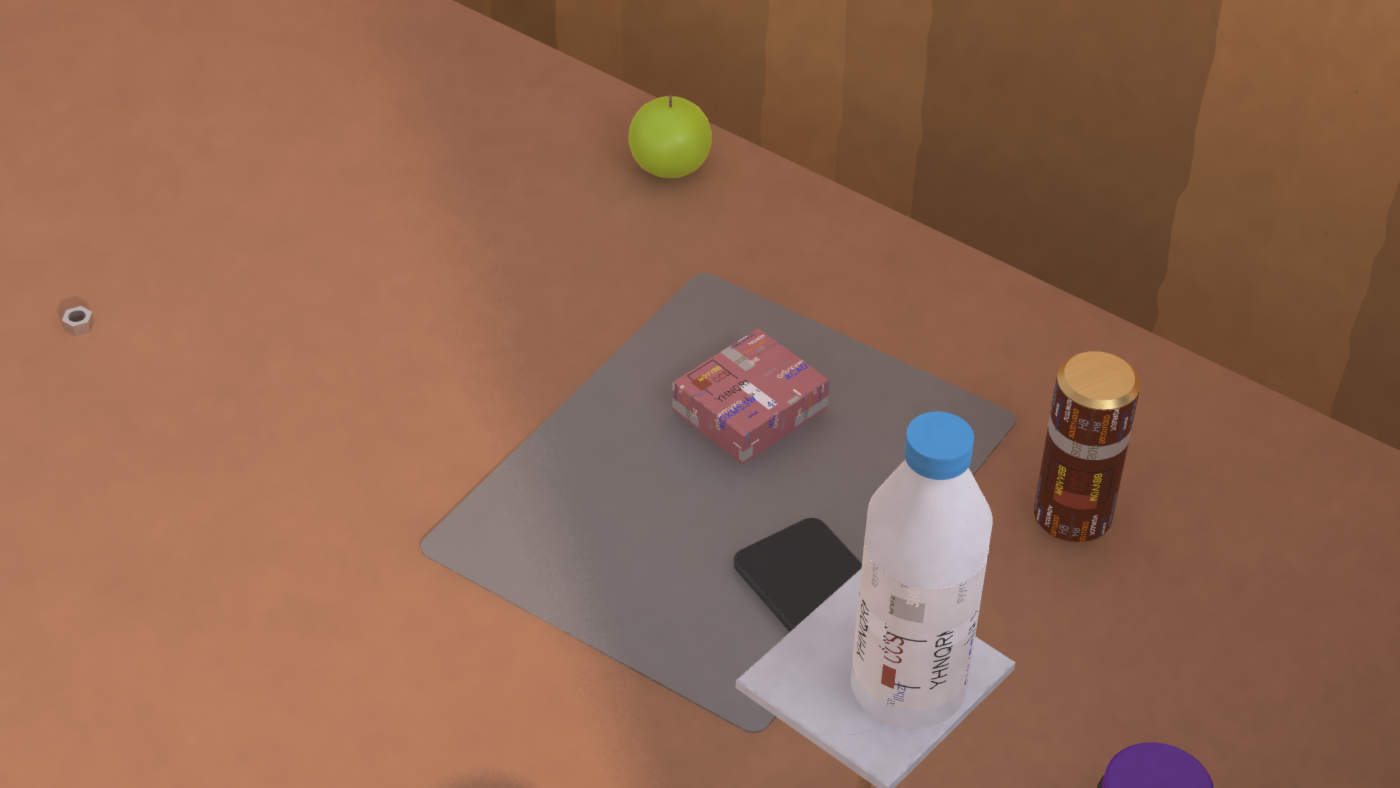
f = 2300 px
Q: quick q: the bottle near x=922, y=579 farther from cam than the can near x=1086, y=446?
A: No.
Q: Camera distance of the nut near x=78, y=316? No need to be exact. Tell me briefly.
A: Relative to the camera, the nut near x=78, y=316 sits at a depth of 1.7 meters.
Q: How far into the scene is the box near x=750, y=395, counting from the camera? No need to be exact. Tell me briefly.
A: From the lens, the box near x=750, y=395 is about 1.6 meters away.
Q: How far is the box near x=750, y=395 away from the bottle near x=922, y=579? No need to be exact. Tell me briefly.
A: Straight-line distance, the box near x=750, y=395 to the bottle near x=922, y=579: 0.6 meters.
Q: At what distance from the camera does the point at x=1223, y=623 appear? No need to be exact. Tell me briefly.
A: From where the picture was taken, the point at x=1223, y=623 is about 1.5 meters away.
